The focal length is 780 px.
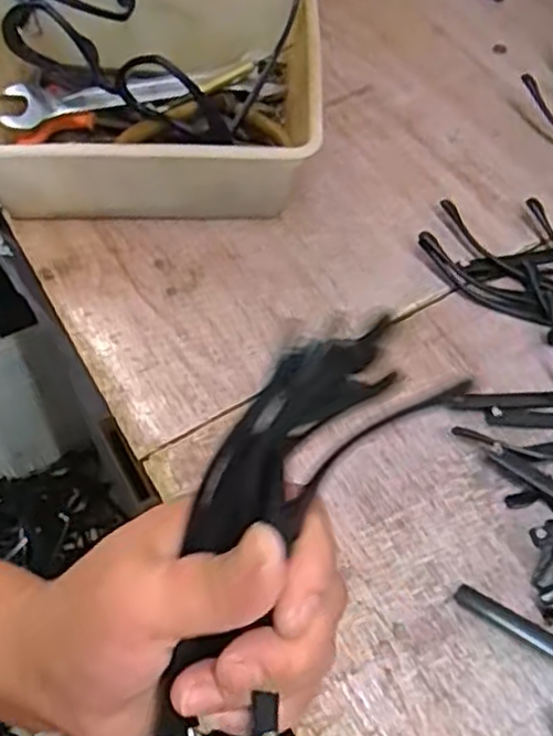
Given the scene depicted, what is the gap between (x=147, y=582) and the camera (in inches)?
8.63

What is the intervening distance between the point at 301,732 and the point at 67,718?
0.119 metres

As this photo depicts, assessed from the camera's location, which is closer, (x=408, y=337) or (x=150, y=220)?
(x=408, y=337)

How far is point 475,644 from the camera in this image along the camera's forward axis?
13.44 inches

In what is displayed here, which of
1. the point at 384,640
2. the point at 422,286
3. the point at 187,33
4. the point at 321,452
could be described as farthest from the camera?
the point at 187,33

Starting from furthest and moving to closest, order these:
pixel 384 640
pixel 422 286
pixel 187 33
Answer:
pixel 187 33 → pixel 422 286 → pixel 384 640

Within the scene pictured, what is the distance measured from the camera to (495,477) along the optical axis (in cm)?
38.0

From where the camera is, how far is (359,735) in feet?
1.060

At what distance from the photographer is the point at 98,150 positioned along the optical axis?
0.398 metres

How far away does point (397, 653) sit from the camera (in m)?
0.339

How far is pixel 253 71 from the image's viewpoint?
1.578ft

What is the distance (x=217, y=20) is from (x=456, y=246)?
0.679 ft

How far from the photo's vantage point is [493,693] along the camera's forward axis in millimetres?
332

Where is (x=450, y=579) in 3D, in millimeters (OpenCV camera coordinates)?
(77, 94, 355)

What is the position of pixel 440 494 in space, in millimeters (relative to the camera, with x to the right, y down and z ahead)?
(77, 60, 376)

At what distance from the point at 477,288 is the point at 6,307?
1179mm

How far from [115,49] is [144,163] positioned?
0.391 ft

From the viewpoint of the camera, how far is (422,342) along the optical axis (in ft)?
1.369

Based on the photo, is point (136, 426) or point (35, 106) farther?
point (35, 106)

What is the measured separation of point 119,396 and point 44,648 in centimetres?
18.1

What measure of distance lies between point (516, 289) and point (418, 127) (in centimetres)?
13.7

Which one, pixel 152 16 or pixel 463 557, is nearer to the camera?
pixel 463 557

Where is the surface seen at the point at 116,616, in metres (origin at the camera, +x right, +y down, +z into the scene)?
(-0.045, 0.069, 0.218)
